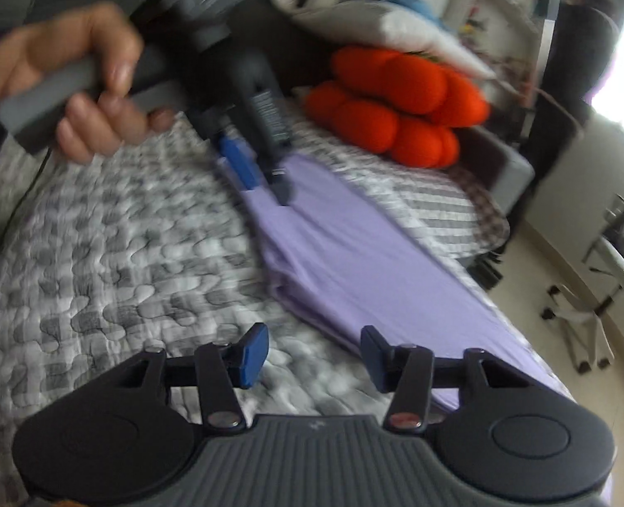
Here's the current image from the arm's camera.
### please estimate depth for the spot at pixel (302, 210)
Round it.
About 30 cm.

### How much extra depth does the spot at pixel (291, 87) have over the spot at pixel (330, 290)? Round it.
Depth difference is 48 cm.

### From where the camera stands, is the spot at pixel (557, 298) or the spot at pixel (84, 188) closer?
That's the spot at pixel (84, 188).

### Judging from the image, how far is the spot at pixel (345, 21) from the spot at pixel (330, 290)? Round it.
About 57 cm, straight-line.

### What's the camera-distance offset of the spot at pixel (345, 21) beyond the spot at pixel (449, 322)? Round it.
About 25 cm.

